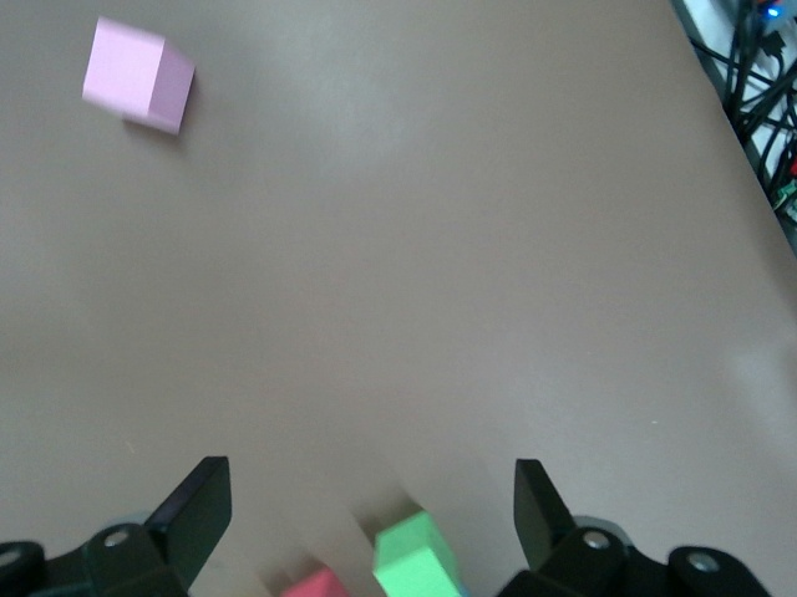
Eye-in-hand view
The approach depth from the fingertips to the purple block near 140,77 is about 27 cm.
In the wrist view, the vertical jog that puts the tool tip in line with the green block near 416,562 is 20 cm down.
The gripper's remaining advance to be level with the green block near 416,562 is 26 cm.
The left-right offset of the purple block near 140,77 with respect to the end effector is 22 cm to the left.
Going by the hand-eye camera, the hand must shift toward the purple block near 140,77 up.
In the photo, the green block near 416,562 is found to the right of the gripper.
